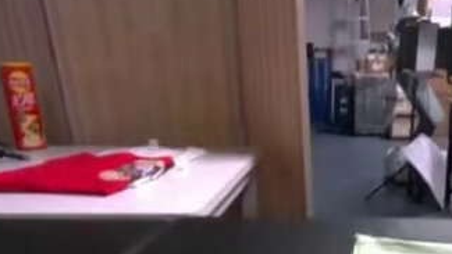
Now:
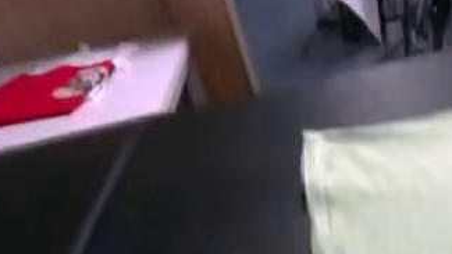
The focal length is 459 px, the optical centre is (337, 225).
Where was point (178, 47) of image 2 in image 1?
[243, 162]
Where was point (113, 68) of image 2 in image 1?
[171, 165]
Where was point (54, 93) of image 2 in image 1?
[102, 174]
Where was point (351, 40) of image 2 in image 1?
[413, 202]
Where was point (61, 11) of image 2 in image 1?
[151, 112]
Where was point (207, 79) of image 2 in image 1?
[265, 200]
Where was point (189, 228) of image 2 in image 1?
out of view
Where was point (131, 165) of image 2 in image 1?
out of view
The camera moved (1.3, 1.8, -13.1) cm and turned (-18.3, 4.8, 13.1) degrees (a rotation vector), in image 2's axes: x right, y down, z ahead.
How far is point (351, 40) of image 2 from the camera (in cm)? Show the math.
Same point in image 1: (413, 202)
Lens distortion: small
With the camera's turn undone = (413, 202) rotated by (18.3, -4.8, -13.1) degrees = (353, 36)
Parallax in y = 36 - 40 = -4 px, too small to triangulate
Estimated depth ≈ 333.1 cm
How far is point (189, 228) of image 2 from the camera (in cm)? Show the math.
Same point in image 1: out of view, so can't triangulate
Estimated depth ≈ 45.8 cm
